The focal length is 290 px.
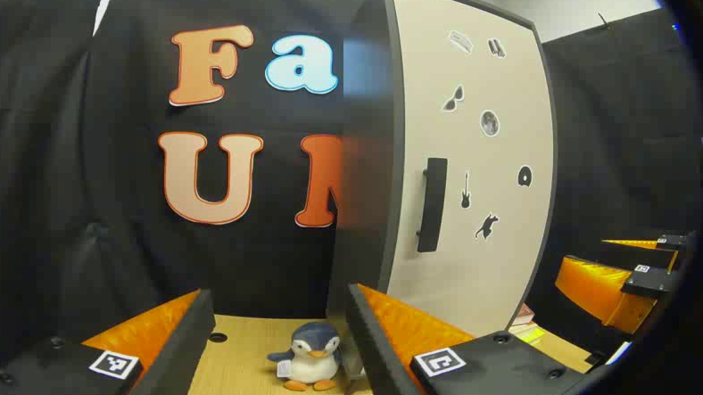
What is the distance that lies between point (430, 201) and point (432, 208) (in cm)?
1.0

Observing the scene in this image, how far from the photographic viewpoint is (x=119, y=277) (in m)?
0.704

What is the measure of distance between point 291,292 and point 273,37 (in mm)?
972

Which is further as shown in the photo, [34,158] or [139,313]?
[139,313]

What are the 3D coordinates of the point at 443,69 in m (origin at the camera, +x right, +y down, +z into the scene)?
(0.161, -0.220, 0.399)

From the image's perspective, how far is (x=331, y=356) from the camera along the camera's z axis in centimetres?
55.2

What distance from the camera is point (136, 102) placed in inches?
26.42

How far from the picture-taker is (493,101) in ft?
1.423

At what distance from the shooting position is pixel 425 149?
40.6 cm

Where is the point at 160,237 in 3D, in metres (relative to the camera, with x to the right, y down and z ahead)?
(-0.611, 0.172, 0.776)

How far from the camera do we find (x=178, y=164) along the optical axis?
74.4cm

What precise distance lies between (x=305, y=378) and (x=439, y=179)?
0.552 meters

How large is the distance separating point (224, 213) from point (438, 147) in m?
0.659

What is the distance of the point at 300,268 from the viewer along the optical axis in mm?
879

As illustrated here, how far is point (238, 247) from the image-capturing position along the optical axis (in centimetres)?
83.1

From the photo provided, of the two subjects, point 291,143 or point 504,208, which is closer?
point 504,208

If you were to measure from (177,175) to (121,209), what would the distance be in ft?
0.826

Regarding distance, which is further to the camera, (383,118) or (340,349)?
(340,349)

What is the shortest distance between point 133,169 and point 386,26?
34.07 inches

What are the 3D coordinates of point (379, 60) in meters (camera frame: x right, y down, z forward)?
(0.062, -0.263, 0.441)

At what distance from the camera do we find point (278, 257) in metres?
0.859
